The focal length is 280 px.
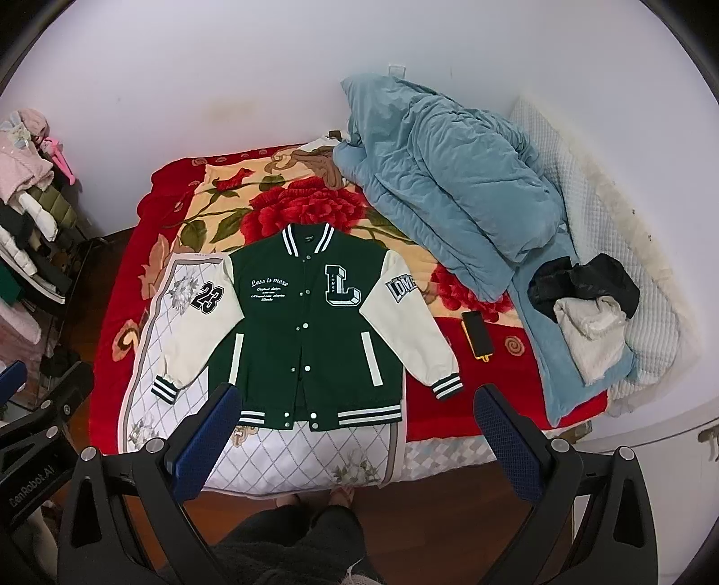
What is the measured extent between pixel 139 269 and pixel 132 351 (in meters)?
0.330

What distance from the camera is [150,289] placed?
756 millimetres

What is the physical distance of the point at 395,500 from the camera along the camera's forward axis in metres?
0.872

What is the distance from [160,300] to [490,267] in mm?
1076

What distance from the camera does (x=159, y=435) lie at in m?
0.537

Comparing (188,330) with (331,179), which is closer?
(188,330)

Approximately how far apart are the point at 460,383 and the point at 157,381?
84.1 cm

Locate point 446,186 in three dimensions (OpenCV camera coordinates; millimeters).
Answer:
(272, -363, 789)

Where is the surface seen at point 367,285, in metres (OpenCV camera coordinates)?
(0.020, -0.049, 0.818)

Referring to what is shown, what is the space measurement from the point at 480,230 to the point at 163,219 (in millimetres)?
1222

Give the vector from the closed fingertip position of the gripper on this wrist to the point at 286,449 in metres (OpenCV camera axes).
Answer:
(-0.176, 0.312, 0.448)

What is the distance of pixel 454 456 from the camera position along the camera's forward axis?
0.595 metres

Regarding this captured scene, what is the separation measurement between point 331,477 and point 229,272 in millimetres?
669

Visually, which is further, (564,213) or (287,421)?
(564,213)

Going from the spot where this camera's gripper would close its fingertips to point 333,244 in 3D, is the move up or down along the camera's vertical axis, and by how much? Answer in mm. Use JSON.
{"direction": "up", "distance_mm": 223}

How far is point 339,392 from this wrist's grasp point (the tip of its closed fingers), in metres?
0.558

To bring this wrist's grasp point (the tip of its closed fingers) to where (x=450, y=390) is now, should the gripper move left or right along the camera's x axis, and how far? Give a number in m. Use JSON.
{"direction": "right", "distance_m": 0.231}

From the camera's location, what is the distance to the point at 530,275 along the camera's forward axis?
842mm

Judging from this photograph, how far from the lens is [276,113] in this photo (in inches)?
40.83

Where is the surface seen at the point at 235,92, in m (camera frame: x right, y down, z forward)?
(-0.566, -0.945, 0.891)

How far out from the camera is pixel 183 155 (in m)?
1.089

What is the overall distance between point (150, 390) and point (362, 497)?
32.75 inches

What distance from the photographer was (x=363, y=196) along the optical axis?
102.0 cm

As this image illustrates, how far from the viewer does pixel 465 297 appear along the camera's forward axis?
0.841m

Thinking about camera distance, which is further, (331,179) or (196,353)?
(331,179)
